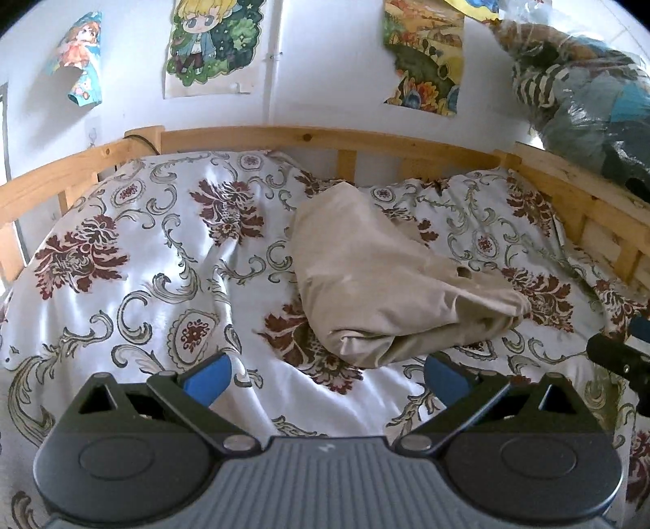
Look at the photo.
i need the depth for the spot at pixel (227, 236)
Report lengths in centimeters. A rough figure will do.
47 centimeters
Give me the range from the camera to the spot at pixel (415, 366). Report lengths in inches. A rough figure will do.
13 inches
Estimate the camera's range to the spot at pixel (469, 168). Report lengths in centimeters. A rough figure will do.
79 centimeters
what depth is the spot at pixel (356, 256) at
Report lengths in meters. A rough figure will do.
0.37 meters
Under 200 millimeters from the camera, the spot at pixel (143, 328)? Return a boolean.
False
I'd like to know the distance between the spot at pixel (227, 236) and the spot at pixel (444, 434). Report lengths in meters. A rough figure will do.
0.47 meters
